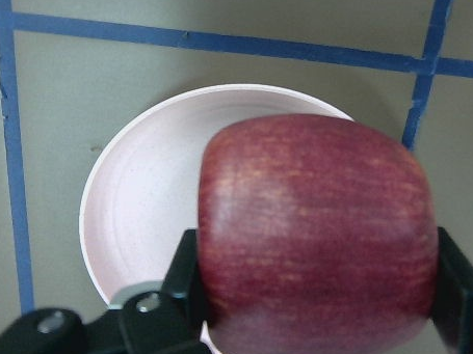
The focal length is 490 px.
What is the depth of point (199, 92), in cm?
25.3
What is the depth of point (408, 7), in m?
0.267
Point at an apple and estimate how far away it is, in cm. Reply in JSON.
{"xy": [317, 233], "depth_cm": 12.0}
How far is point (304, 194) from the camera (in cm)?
12.3
